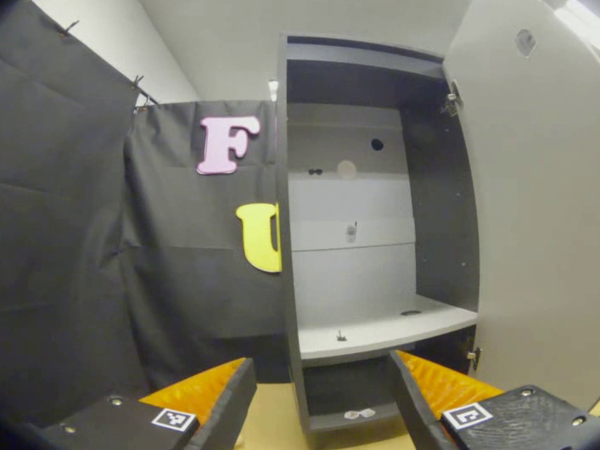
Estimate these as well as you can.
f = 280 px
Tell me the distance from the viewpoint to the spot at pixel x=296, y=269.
Roughly 70.1 centimetres.

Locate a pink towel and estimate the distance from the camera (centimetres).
Not in this picture.

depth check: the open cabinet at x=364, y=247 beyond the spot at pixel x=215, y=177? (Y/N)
N.

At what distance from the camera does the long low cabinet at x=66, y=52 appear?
Not in view.

